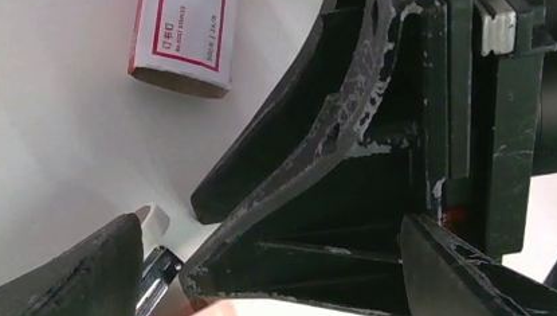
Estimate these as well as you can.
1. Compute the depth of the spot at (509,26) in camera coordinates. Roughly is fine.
roughly 5 in
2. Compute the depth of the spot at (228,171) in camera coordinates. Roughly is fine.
roughly 8 in
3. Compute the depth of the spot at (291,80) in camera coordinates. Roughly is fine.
roughly 7 in
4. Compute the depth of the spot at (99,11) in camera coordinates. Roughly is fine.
roughly 9 in
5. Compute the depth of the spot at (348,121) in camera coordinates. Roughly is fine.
roughly 6 in
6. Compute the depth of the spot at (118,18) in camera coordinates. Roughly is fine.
roughly 9 in
